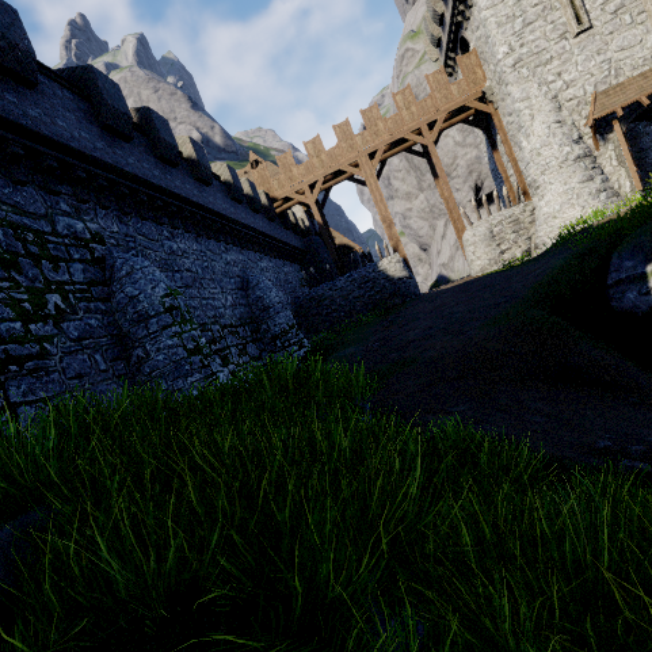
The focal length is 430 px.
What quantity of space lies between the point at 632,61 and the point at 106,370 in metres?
27.6

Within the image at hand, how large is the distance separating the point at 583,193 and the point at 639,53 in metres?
6.79

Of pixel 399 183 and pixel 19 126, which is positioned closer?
pixel 19 126

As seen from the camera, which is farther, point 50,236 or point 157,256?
point 157,256

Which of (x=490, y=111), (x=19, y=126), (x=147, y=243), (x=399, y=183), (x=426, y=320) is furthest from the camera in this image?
(x=399, y=183)

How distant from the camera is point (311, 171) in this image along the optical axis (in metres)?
29.5

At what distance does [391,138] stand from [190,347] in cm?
2221

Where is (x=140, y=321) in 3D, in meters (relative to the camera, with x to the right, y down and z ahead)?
(-4.91, -0.09, 11.10)

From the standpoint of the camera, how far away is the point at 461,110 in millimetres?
28935

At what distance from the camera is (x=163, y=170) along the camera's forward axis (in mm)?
16423

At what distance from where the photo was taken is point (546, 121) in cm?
2379

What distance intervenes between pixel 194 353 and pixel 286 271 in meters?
19.9

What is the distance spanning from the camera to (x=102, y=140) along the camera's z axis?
13066 mm

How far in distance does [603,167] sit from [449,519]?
26.0 meters

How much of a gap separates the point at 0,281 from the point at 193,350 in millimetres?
4631

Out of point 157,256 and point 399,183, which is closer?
point 157,256

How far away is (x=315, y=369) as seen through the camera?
703 centimetres

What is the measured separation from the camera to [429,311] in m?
19.7

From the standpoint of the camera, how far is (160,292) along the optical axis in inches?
457

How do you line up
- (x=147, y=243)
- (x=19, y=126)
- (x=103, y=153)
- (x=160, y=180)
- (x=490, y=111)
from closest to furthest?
(x=19, y=126) → (x=103, y=153) → (x=147, y=243) → (x=160, y=180) → (x=490, y=111)

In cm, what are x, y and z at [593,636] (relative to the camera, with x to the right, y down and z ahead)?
(147, 172, 238)

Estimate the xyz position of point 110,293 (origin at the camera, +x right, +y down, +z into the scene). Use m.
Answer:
(-5.79, -0.85, 11.29)

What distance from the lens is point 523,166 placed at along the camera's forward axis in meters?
25.6
